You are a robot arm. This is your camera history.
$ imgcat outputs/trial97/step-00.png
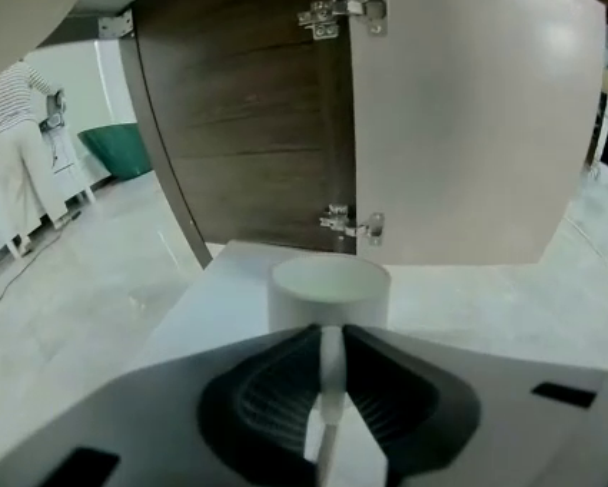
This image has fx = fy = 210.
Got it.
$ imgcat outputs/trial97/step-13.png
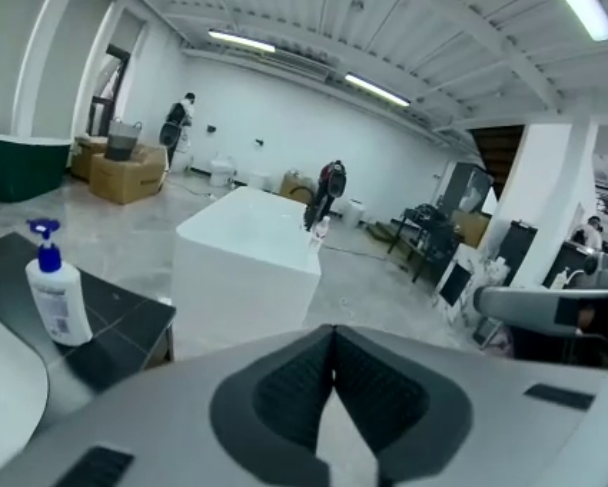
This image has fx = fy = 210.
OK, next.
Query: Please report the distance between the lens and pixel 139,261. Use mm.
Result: 1579 mm.
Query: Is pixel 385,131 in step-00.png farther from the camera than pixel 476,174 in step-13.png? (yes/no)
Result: No.
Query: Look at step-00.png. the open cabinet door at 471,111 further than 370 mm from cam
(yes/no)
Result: No.
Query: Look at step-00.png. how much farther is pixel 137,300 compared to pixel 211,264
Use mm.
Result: 254 mm.
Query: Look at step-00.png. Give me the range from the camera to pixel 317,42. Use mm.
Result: 200 mm.
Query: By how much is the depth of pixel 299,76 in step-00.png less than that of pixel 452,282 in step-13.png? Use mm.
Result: 1889 mm.
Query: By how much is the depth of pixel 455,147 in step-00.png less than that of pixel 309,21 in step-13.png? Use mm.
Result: 1871 mm.
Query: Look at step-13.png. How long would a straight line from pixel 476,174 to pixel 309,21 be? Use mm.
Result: 3523 mm.
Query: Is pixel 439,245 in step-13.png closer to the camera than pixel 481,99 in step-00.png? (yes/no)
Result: No.
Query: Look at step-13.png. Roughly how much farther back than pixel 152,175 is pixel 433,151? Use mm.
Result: 1912 mm.
